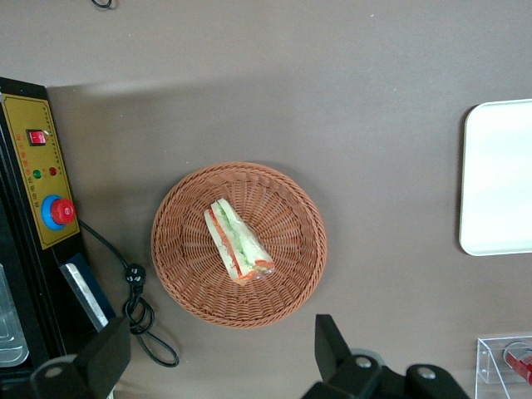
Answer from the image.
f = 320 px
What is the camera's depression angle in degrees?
Around 79 degrees
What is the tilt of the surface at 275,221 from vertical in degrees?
Around 88 degrees
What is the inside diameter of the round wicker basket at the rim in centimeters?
Around 27.4 cm
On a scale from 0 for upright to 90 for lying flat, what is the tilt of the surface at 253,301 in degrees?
Around 46 degrees
